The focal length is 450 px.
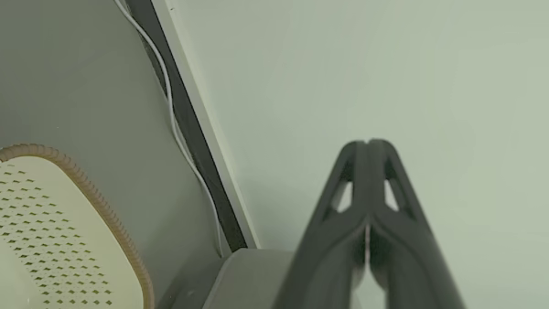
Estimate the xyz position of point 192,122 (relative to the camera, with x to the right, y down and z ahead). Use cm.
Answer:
(-13.8, -5.7, 80.3)

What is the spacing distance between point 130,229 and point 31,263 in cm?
18.6

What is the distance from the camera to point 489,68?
23.04 inches

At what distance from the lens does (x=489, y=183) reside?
0.71 metres

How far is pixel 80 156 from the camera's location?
2.051ft

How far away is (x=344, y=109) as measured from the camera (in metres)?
0.70

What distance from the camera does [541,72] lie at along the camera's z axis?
56.3 cm

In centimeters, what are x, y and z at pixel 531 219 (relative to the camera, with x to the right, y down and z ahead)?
(44.9, 11.8, 72.7)

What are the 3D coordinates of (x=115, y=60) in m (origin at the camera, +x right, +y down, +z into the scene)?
(-0.225, -0.136, 0.679)

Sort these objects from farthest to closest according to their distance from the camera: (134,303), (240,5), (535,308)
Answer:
(535,308) > (240,5) > (134,303)

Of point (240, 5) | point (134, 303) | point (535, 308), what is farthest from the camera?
point (535, 308)

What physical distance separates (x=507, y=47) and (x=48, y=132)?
596 millimetres

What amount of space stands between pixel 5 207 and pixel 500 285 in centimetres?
81.5

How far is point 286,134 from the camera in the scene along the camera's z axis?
2.544ft

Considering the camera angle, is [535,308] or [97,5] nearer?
[97,5]

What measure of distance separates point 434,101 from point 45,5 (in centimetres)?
53.0

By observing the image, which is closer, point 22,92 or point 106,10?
point 22,92

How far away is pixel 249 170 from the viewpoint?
857mm

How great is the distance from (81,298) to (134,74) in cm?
33.7

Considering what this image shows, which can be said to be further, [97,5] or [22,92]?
[97,5]

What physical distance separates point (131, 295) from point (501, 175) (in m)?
0.57

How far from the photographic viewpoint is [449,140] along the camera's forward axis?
68.4 cm

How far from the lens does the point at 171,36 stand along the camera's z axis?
0.70 metres
